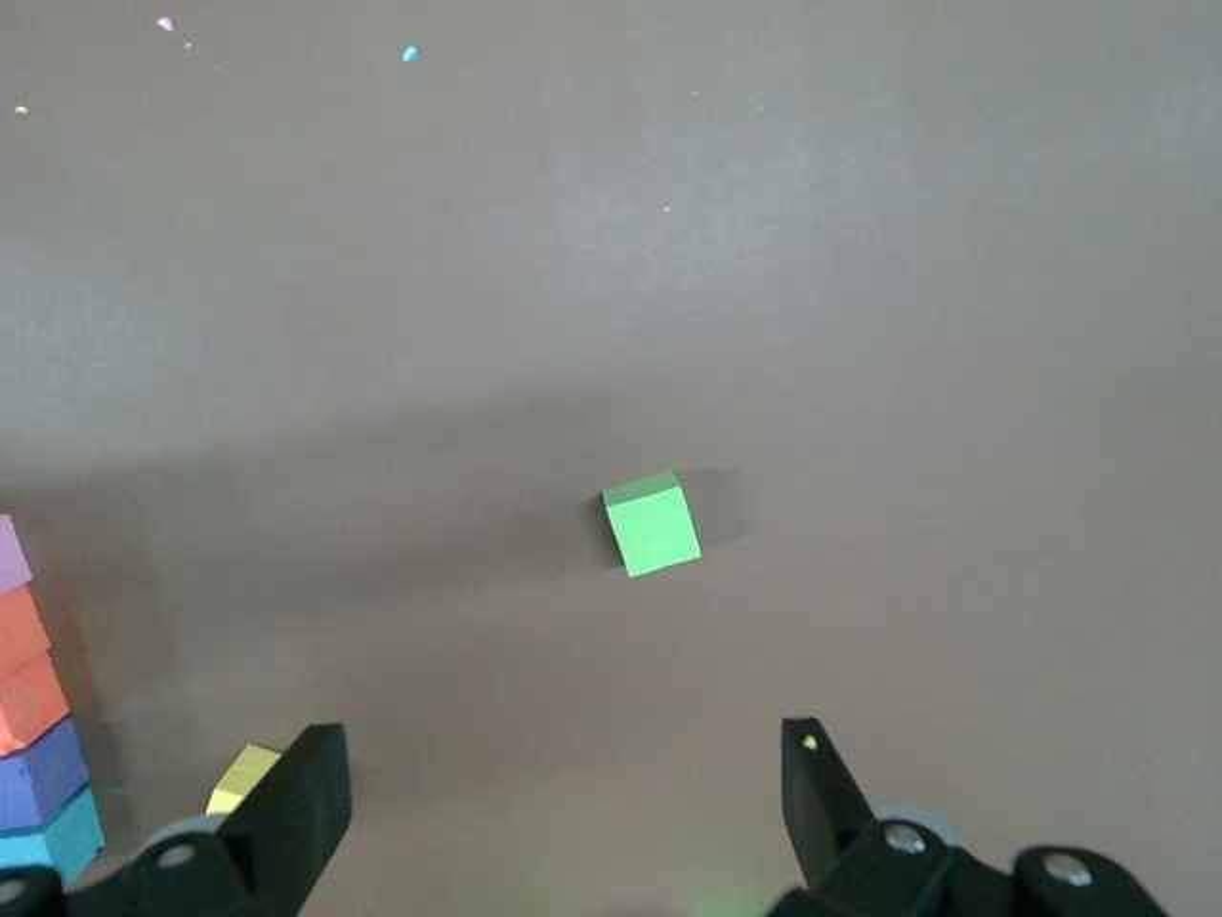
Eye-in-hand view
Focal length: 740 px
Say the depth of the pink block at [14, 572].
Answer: Depth: 60.3 centimeters.
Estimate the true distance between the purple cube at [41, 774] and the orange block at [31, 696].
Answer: Around 6.4 centimeters, point to point.
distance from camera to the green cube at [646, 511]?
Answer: Estimated at 56.6 centimeters.
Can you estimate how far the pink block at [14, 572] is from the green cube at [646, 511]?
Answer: Close to 52.3 centimeters.
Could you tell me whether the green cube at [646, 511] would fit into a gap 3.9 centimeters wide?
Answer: no
